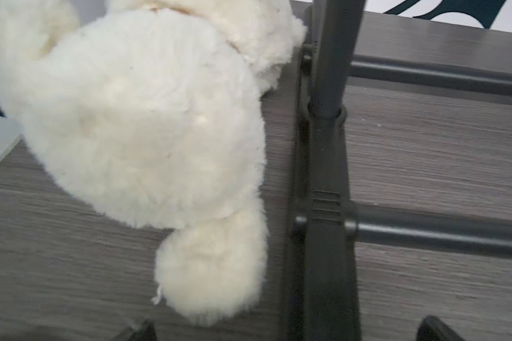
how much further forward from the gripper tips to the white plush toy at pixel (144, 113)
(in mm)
Around 46 millimetres forward.
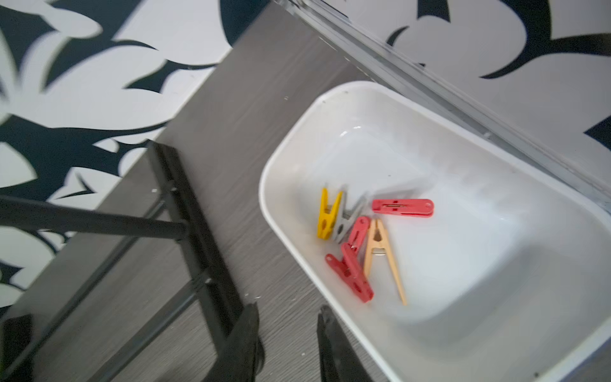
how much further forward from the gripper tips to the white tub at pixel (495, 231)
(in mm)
Around 95 millimetres forward.
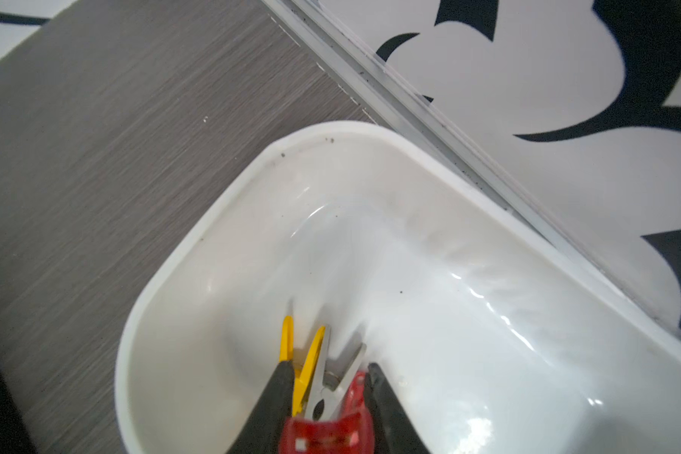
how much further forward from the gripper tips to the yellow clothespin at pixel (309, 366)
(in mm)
Around 31 millimetres forward.
